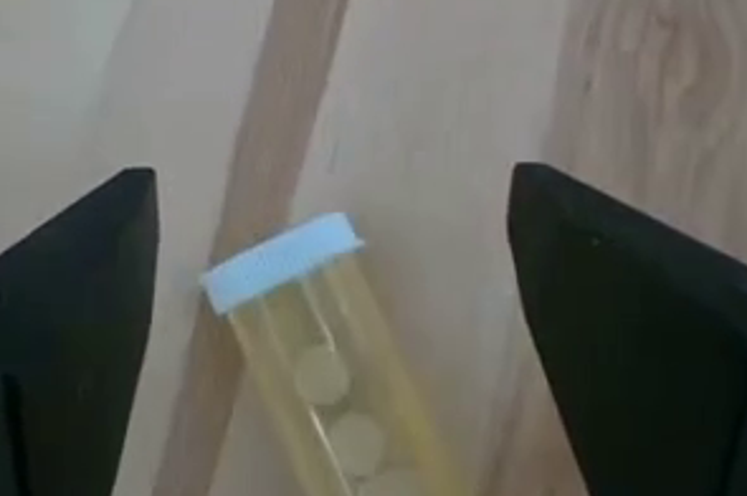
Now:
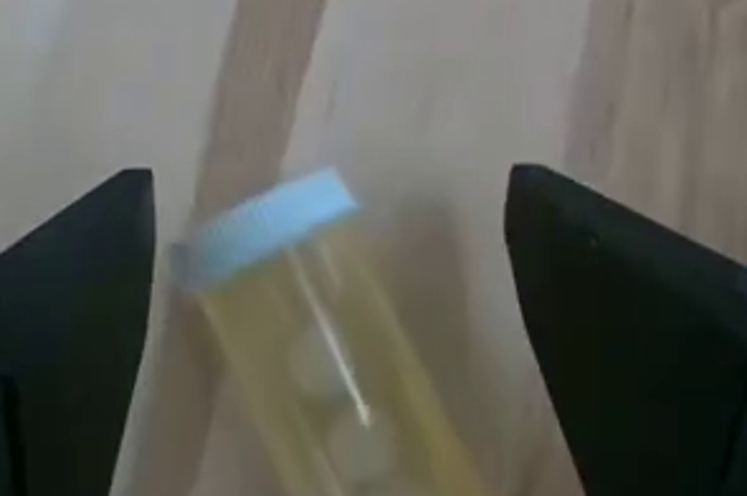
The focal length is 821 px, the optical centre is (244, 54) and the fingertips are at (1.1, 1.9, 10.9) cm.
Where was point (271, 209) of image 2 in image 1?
[282, 247]
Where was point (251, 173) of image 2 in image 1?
[265, 218]
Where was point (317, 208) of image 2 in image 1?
[327, 243]
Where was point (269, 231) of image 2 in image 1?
[286, 261]
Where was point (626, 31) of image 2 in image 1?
[586, 101]
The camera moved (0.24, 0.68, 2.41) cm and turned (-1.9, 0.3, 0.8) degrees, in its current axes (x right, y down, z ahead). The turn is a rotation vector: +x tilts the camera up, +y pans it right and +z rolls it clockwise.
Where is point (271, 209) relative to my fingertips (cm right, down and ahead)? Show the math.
Same point in image 1: (282, 247)
Lens distortion: small
With the camera's turn undone = (282, 247) rotated by (1.9, -0.3, -0.8) degrees = (280, 218)
Disparity in x = 280 − 271 = 9 px, too small to triangulate
Estimated depth ≈ 12.3 cm
Right of the camera = (x − centre x) × depth ÷ focal length = (271 − 244) × 12.3 ÷ 821 = 0.4 cm
Down from the camera = (y − centre y) × depth ÷ focal length = (209 − 54) × 12.3 ÷ 821 = 2.3 cm
From the fingertips = (right, down, depth) − fingertips = (0.4, 2.3, 12.3) − (1.1, 1.9, 10.9) = (-0.7, 0.4, 1.4) cm
Between the fingers? maybe
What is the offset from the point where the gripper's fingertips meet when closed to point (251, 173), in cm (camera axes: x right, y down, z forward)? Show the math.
Same point in image 1: (265, 218)
Lens distortion: small
With the camera's turn undone = (265, 218) rotated by (1.9, -0.3, -0.8) degrees = (263, 190)
Disparity in y = 190 − 173 = 17 px
Pixels from centre = 190 − 54 = 136 px
Depth = (focal length × move down − pixels from centre × move ahead) ÷ disparity = (821 × 0.68 − 136 × 2.41) ÷ 17 = (558.28 − 327.76) ÷ 17 = 230.52 ÷ 17 = 13.6 cm
Right of the camera = (x − centre x) × depth ÷ focal length = (251 − 244) × 13.6 ÷ 821 = 0.1 cm
Down from the camera = (y − centre y) × depth ÷ focal length = (173 − 54) × 13.6 ÷ 821 = 2.0 cm
From the fingertips = (right, down, depth) − fingertips = (0.1, 2.0, 13.6) − (1.1, 1.9, 10.9) = (-1.0, 0.1, 2.7) cm
Between the fingers? no
